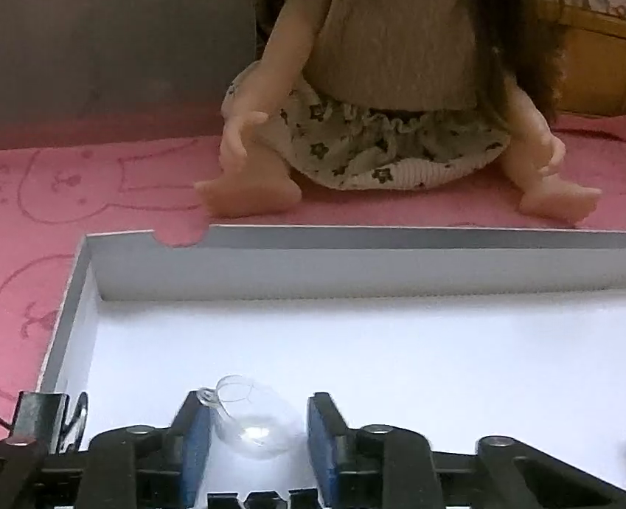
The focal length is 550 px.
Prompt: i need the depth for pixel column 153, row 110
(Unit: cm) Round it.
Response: 33 cm

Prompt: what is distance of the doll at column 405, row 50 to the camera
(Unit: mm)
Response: 272 mm

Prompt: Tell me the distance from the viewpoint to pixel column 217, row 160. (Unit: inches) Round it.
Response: 12 in

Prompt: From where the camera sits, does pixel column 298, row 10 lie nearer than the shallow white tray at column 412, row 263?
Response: No

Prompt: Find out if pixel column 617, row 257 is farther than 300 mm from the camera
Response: No

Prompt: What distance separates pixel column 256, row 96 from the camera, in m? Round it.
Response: 0.26 m

